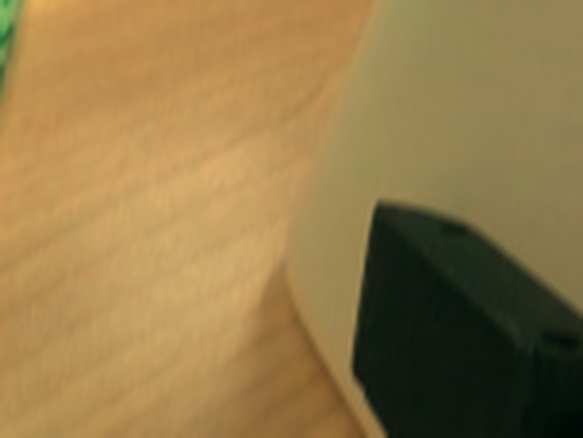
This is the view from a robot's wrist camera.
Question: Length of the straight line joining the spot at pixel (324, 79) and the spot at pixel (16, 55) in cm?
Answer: 6.9 cm

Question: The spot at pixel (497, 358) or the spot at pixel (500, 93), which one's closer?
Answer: The spot at pixel (497, 358)

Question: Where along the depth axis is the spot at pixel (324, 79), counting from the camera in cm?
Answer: 19.4 cm

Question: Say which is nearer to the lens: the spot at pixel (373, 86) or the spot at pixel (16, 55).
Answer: The spot at pixel (373, 86)

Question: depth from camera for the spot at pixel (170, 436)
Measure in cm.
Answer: 13.8 cm

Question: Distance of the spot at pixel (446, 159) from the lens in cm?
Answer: 10.5 cm

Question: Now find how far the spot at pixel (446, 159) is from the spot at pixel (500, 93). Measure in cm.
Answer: 1.6 cm

